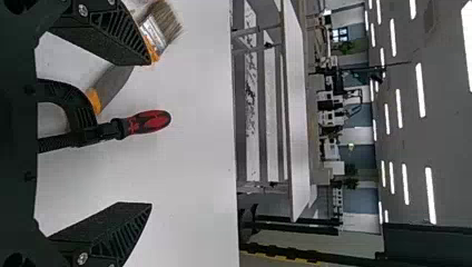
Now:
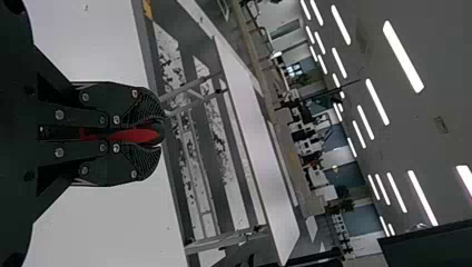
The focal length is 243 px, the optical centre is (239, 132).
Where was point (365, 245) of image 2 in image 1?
[355, 222]
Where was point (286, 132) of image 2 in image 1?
[313, 99]
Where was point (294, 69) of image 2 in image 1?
[340, 34]
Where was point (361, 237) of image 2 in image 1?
[354, 215]
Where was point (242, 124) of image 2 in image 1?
[289, 85]
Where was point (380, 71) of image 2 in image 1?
[437, 58]
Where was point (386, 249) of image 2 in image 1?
[386, 232]
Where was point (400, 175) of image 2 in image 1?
[415, 169]
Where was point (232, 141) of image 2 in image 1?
[261, 97]
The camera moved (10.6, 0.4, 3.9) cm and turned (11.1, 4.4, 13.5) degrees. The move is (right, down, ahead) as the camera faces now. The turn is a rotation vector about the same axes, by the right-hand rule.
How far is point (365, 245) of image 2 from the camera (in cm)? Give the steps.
Same point in image 1: (355, 222)
Lens distortion: small
With the camera's turn undone = (355, 222) rotated by (-11.1, -4.4, -13.5) degrees = (365, 245)
Shift in x = 365 − 365 = 0 px, too small to triangulate
Depth by eye ≈ 1144.4 cm
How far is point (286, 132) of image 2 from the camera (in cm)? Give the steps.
Same point in image 1: (313, 99)
Lens distortion: small
With the camera's turn undone = (313, 99) rotated by (-11.1, -4.4, -13.5) degrees = (288, 132)
Shift in x = 288 − 286 = 2 px, too small to triangulate
Depth by eye ≈ 799.5 cm
